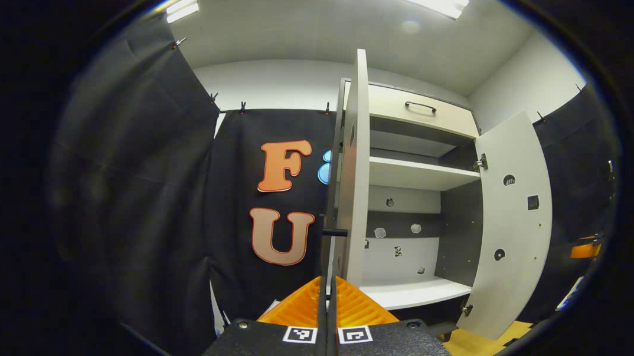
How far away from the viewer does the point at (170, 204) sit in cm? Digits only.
21.2
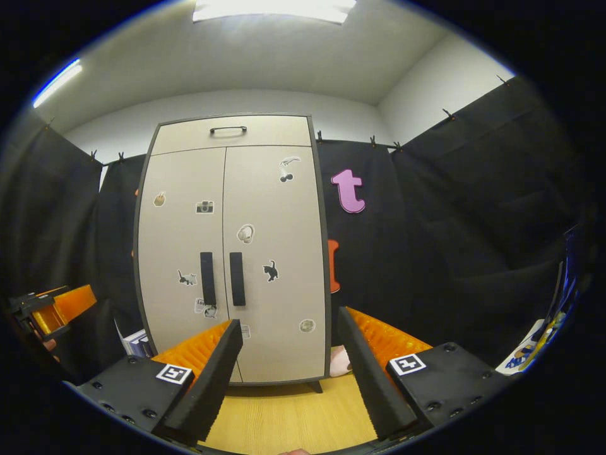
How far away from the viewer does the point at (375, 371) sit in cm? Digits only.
6.8
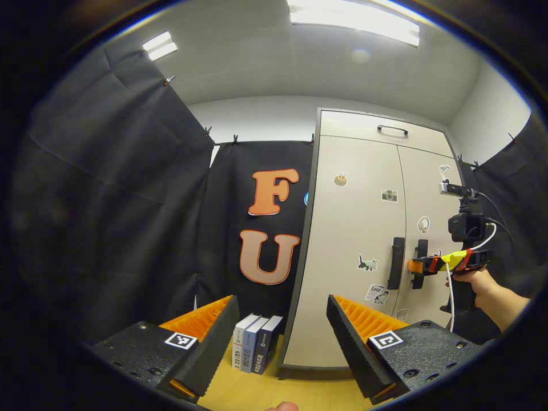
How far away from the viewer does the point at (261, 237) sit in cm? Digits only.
109.5
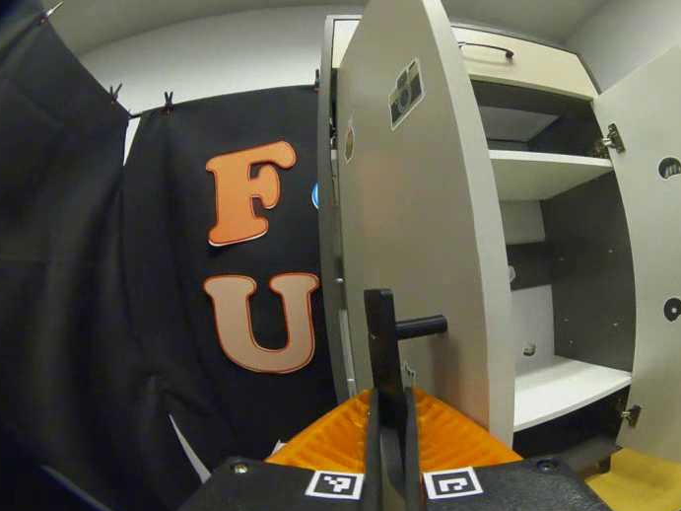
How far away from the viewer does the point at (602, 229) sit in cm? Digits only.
15.8
